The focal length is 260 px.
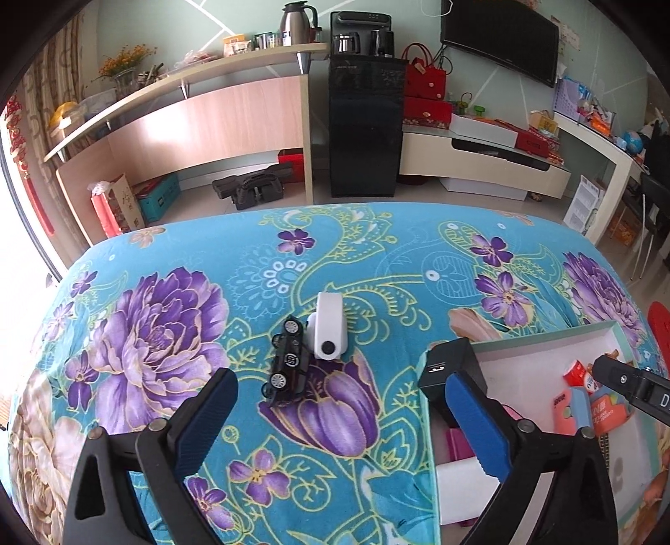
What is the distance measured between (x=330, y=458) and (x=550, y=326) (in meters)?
0.263

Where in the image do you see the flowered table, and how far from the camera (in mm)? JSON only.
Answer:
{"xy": [168, 260], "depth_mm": 282}

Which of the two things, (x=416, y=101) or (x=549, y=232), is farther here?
(x=416, y=101)

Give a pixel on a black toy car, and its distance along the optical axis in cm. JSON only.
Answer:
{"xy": [288, 363], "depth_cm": 17.4}

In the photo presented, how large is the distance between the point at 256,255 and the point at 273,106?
111.4cm

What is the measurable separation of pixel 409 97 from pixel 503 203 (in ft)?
2.783

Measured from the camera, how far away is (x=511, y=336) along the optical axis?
8.38 inches

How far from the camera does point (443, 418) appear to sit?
158mm

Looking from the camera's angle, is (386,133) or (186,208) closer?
(386,133)

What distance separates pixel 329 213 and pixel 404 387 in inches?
9.24

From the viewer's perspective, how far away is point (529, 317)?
22.6cm

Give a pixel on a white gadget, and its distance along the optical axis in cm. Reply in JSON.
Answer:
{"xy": [329, 327], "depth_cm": 17.9}

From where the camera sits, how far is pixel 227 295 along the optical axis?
0.245 metres

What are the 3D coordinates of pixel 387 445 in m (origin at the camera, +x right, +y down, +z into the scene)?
(0.034, 0.108, 0.161)

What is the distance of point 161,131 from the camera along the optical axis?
90.7cm

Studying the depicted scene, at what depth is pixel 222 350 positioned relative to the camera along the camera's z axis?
20.6 centimetres

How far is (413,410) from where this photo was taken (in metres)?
0.176

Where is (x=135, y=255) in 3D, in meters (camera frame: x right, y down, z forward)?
(-0.307, -0.060, 0.293)

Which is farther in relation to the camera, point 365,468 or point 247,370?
point 247,370

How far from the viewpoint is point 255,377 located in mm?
192
